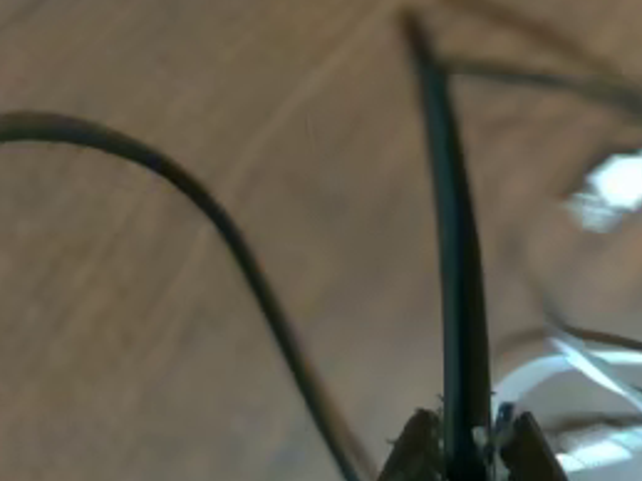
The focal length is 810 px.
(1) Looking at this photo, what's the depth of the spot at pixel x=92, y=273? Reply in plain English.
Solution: Roughly 27.4 centimetres.
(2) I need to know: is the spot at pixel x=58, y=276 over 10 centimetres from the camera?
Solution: yes
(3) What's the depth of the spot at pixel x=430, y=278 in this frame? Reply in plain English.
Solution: Somewhere near 26.3 centimetres.
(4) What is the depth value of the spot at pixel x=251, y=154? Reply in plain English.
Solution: Estimated at 26.5 centimetres.
